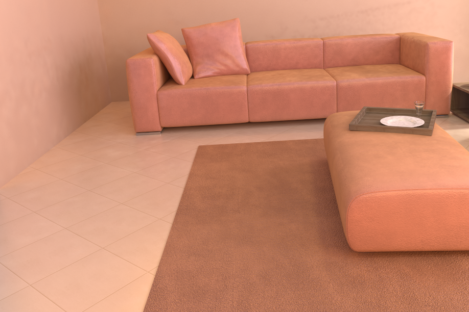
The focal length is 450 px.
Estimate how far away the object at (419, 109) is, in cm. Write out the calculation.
Edges: (419, 101), (418, 116)
Actual span ≈ 9.2 cm
Apparent span = √((419 - 418)² + (116 - 101)²) = 15 px
Distance from the camera = focal length × actual span / apparent span = 450 × 9.2 / 15 = 276.0 cm
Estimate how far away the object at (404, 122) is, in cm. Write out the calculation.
Edges: (380, 119), (424, 122)
Actual span ≈ 25.1 cm
Apparent span = √((424 - 380)² + (122 - 119)²) = 44 px
Distance from the camera = focal length × actual span / apparent span = 450 × 25.1 / 44 = 256.7 cm
